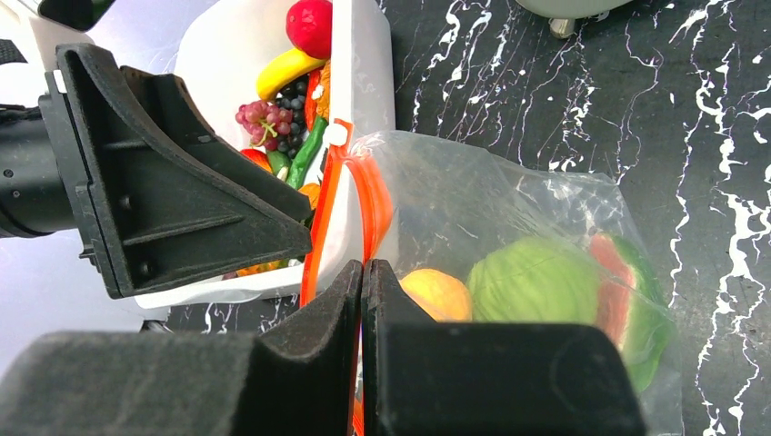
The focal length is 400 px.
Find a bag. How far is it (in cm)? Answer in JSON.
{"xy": [506, 240], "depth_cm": 36.2}
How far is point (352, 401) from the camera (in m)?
0.108
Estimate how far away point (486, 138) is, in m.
0.424
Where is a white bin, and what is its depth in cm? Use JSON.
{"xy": [234, 40], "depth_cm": 58.1}
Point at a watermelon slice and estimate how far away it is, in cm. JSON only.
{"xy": [633, 320], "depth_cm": 30.1}
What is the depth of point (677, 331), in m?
0.290
